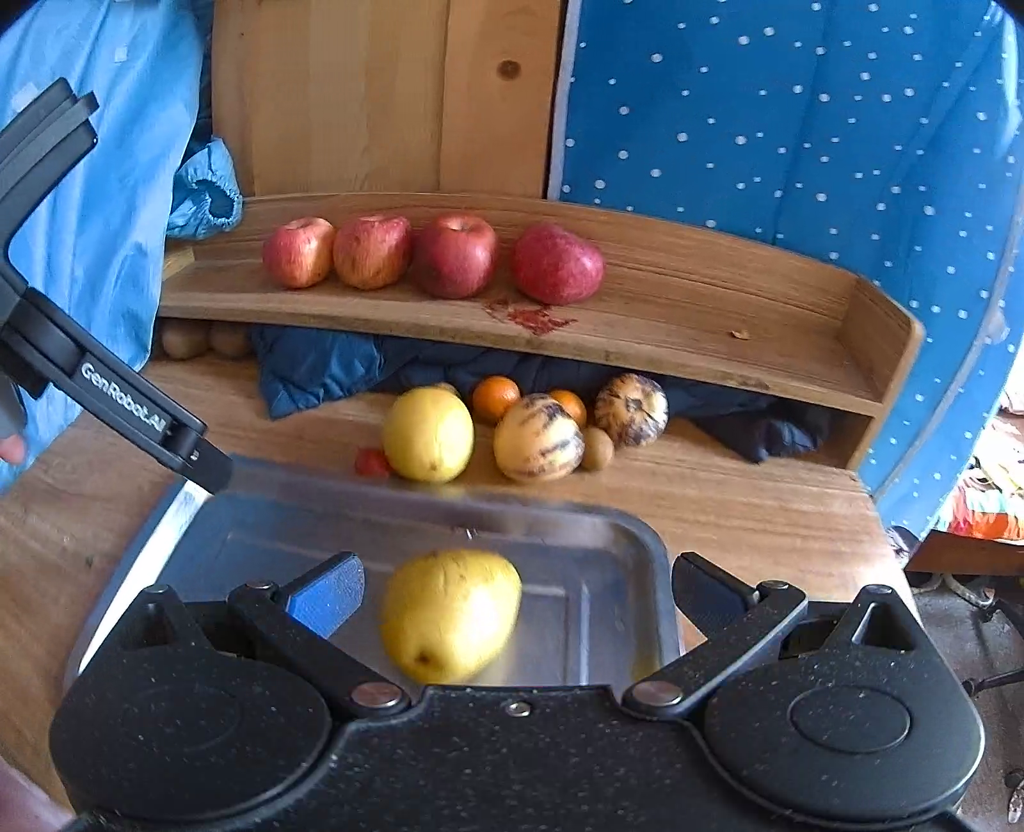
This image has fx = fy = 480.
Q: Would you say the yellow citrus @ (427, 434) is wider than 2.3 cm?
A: Yes.
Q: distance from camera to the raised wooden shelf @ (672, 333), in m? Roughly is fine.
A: About 0.33 m.
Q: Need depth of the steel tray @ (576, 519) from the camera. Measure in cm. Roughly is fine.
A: About 26 cm.
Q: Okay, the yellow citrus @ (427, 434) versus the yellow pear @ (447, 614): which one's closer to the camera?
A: The yellow pear.
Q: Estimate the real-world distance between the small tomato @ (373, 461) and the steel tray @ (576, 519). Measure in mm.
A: About 125 mm.
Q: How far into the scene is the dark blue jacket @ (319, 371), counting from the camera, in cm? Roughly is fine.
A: About 33 cm.
